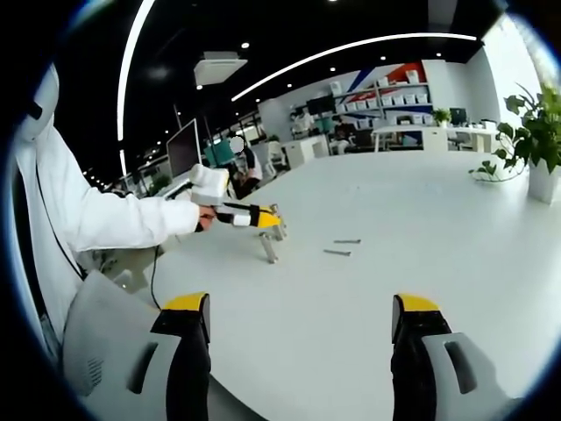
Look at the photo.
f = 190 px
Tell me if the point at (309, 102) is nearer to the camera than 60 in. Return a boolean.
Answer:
False
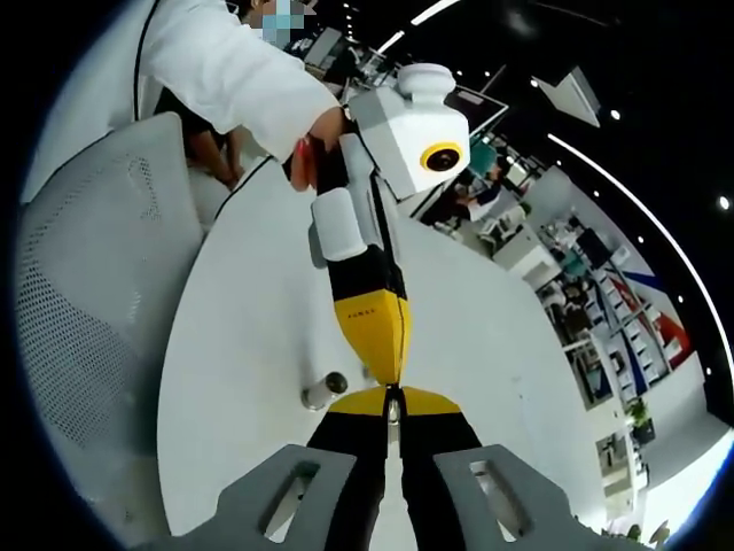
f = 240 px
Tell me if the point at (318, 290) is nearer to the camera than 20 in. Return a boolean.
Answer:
True
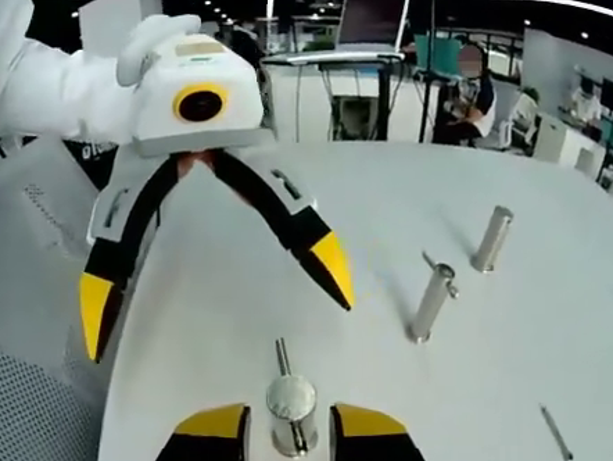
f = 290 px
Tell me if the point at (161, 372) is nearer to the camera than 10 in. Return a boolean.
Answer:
True
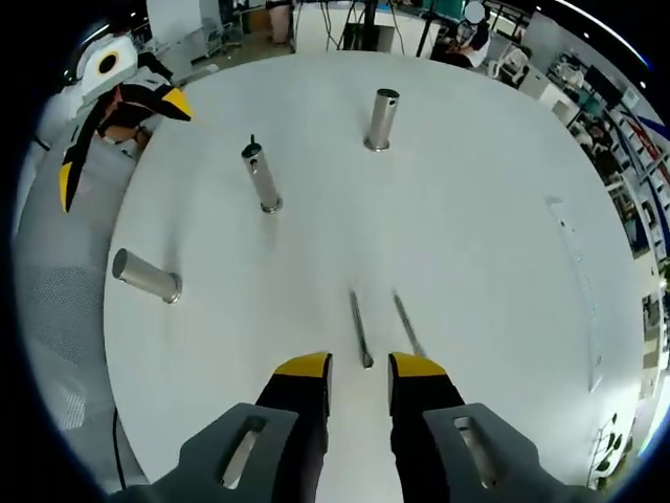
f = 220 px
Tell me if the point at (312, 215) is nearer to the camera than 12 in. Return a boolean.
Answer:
True
